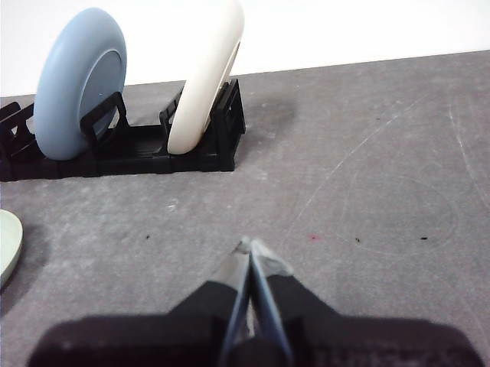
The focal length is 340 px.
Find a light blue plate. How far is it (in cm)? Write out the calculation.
Pixel: (84, 70)
Edge pixels: (44, 154), (112, 18)
Size in pixels = sqrt((112 - 44)**2 + (154 - 18)**2) = 152 px
Physical size ~ 18.2 cm
Distance = focal length * physical size / size in pixels = 340 * 18.2 / 152 = 40.7 cm
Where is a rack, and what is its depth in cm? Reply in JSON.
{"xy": [128, 149], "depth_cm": 49.4}
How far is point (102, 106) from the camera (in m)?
0.455
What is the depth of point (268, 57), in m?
0.729
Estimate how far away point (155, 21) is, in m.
0.716
